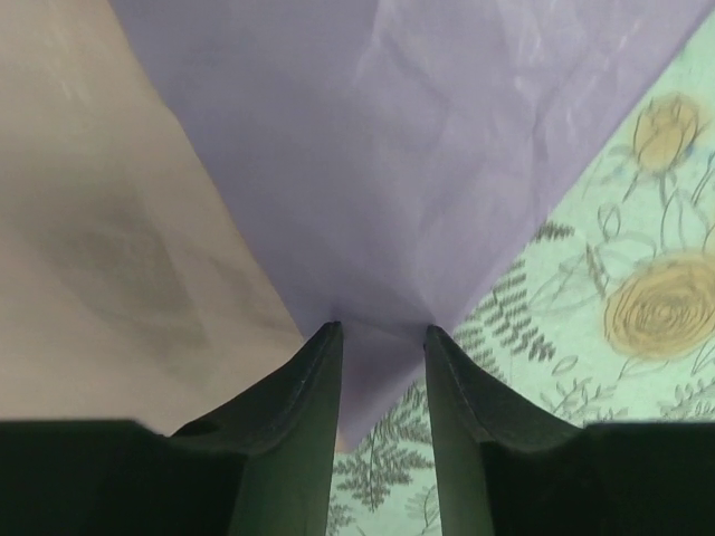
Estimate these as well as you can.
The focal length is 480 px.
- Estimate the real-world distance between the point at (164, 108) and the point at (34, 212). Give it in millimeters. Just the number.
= 50
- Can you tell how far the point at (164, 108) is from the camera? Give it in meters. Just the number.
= 0.120
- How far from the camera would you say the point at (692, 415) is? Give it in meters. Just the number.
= 0.163
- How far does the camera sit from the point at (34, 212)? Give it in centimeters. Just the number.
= 13.7
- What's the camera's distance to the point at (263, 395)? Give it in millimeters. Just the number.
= 91
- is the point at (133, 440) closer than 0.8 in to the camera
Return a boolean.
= false
